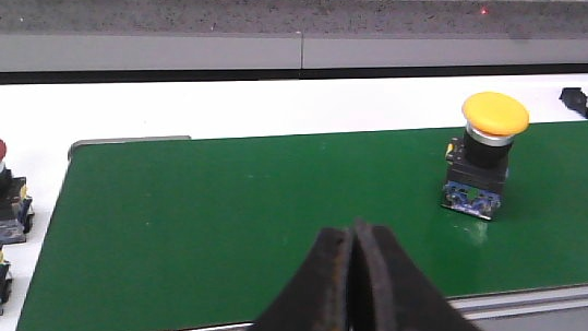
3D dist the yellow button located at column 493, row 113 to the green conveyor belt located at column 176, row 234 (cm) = 20.2
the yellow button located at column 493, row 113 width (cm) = 3.9
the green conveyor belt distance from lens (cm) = 32.0
